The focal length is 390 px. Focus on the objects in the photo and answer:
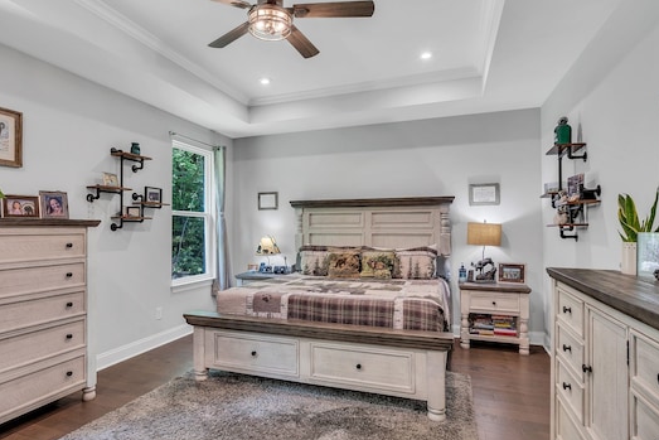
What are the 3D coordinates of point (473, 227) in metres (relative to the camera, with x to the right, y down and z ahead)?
(1.55, 0.09, 4.36)

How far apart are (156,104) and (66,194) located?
143 cm

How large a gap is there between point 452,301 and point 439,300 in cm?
190

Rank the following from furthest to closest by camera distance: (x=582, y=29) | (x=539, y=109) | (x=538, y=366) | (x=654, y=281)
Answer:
(x=539, y=109) → (x=538, y=366) → (x=582, y=29) → (x=654, y=281)

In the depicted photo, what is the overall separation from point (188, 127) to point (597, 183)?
13.3 ft

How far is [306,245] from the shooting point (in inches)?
197

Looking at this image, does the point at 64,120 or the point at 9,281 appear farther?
the point at 64,120

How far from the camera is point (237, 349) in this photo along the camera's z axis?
3.00 m

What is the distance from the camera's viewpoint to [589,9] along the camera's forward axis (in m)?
2.54

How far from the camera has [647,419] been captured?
112 centimetres

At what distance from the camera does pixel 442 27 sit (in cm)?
317

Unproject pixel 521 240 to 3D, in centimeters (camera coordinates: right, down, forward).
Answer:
(212, 23, 451)

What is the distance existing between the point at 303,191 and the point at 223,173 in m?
1.08

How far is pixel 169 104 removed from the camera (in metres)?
3.98

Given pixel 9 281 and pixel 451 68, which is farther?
pixel 451 68

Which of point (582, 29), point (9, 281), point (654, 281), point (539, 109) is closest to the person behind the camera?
point (654, 281)

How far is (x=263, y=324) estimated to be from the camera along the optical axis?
2.88 metres

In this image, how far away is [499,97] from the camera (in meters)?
4.13

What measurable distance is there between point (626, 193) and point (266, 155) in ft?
13.3

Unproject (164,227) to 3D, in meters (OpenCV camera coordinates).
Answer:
(-1.84, 0.09, 4.21)

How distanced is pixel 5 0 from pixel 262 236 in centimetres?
371

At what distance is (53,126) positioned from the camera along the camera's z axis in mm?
2991

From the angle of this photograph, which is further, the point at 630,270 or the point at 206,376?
the point at 206,376
